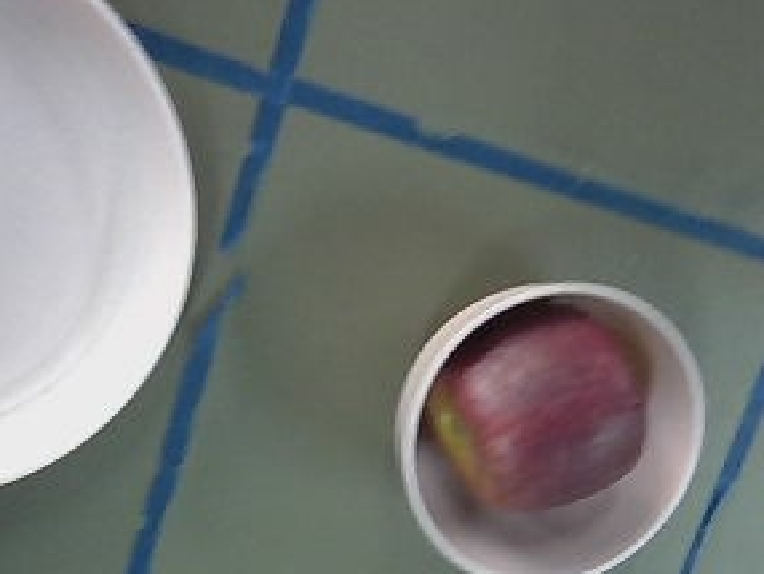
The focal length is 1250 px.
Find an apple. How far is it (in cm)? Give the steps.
Position in the image: (535, 407)
Edge pixels: (456, 467), (627, 349)
Size in pixels = √((627 − 456)² + (467 − 349)²) = 208 px
Real size ≈ 7.4 cm
Depth = focal length × real size ÷ size in pixels = 1250 × 7.4 ÷ 208 = 44.5 cm
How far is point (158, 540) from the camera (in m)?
0.489
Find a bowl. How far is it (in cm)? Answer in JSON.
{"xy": [554, 545], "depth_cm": 48.8}
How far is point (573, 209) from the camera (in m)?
0.493
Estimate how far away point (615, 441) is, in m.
0.446
